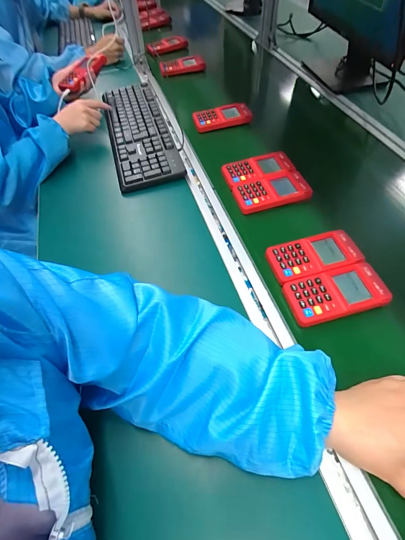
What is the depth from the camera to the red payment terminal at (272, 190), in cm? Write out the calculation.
Edges: (236, 202), (309, 185)
Physical size across the line of sight ≈ 14.3 cm
Size in the image = √((309 - 236)² + (202 - 185)²) = 75 px
Focal length ≈ 300 px
Distance = focal length × physical size / size in the image = 300 × 14.3 / 75 = 57.2 cm
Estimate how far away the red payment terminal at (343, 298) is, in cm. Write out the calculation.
Edges: (288, 307), (382, 281)
Physical size across the line of sight ≈ 13.8 cm
Size in the image = √((382 - 288)² + (307 - 281)²) = 98 px
Distance = focal length × physical size / size in the image = 300 × 13.8 / 98 = 42.2 cm
